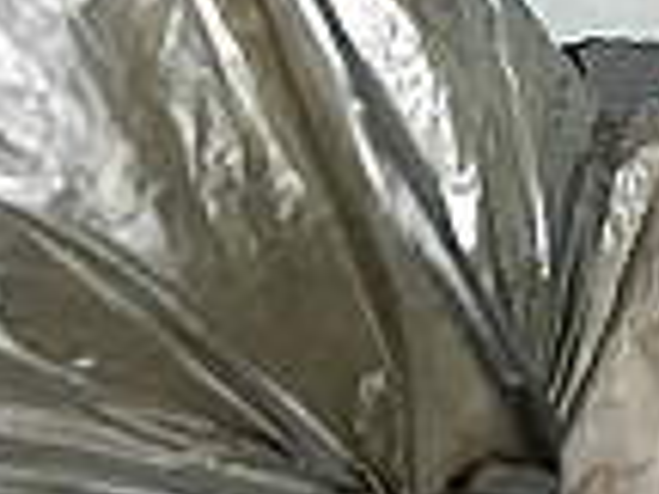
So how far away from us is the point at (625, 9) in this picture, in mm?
906 millimeters.
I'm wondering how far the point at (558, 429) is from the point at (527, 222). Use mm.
48 millimeters.
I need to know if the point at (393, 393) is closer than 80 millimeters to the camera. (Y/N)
N.
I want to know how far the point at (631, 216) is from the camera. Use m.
0.142 meters.
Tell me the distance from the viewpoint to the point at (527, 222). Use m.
0.130 meters.
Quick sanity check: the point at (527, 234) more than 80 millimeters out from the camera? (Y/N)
Y.
